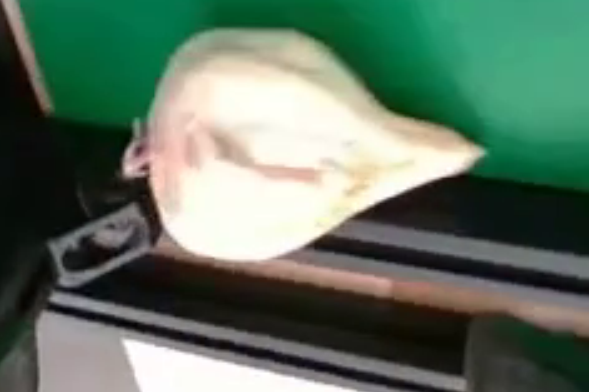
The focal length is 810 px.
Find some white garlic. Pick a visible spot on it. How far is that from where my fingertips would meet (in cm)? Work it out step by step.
Where the fingertips would meet: pixel (268, 347), depth ~ 10.9 cm
White garlic: pixel (288, 146), depth ~ 14.7 cm
Ahead = object depth - fingertip depth = 14.7 - 10.9 = 3.8 cm
Right of the fingertips ~ 0.7 cm
Down from the fingertips ~ -3.0 cm
Straight-line distance = sqrt(ahead**2 + right**2 + down**2) = sqrt(3.8**2 + 0.7**2 + (-3.0)**2) = 4.9 cm
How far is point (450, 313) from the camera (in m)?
0.202
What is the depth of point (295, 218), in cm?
15.3
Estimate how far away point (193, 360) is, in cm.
28.3
